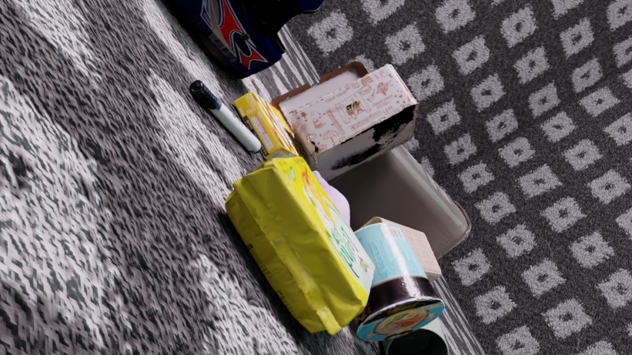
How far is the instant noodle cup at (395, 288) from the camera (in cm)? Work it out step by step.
Edges: (381, 219), (381, 340)
Actual size ~ 15.0 cm
Apparent size = 340 - 219 = 121 px
Focal length ~ 710 px
Depth = focal length * actual size / apparent size = 710 * 15.0 / 121 = 88.0 cm
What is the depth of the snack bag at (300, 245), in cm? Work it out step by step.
Edges: (252, 171), (352, 321)
Actual size ~ 18.0 cm
Apparent size = sqrt((352 - 252)**2 + (321 - 171)**2) = 180 px
Depth = focal length * actual size / apparent size = 710 * 18.0 / 180 = 71.0 cm
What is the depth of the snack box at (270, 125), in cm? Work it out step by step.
Edges: (248, 92), (286, 157)
Actual size ~ 10.5 cm
Apparent size = sqrt((286 - 248)**2 + (157 - 92)**2) = 75 px
Depth = focal length * actual size / apparent size = 710 * 10.5 / 75 = 99.4 cm
